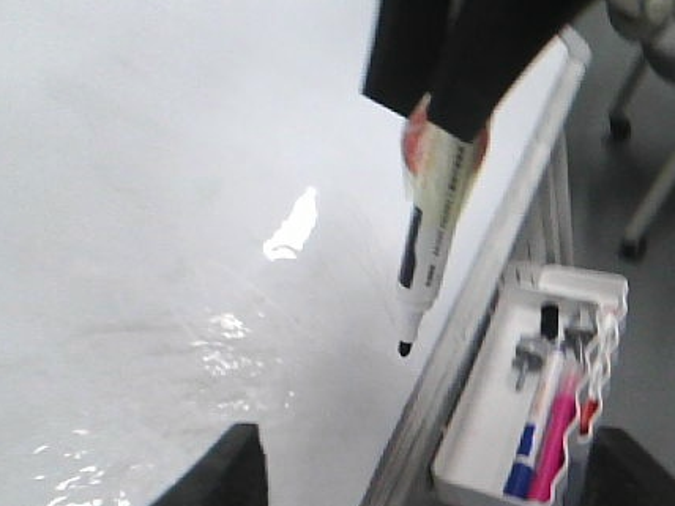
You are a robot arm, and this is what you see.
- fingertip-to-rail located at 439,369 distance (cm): 29.0
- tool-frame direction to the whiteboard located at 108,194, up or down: down
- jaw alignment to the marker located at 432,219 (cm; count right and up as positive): [0.5, 0.1]
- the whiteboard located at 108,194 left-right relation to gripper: left
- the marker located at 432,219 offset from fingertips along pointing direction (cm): 12.6
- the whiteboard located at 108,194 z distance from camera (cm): 33.8
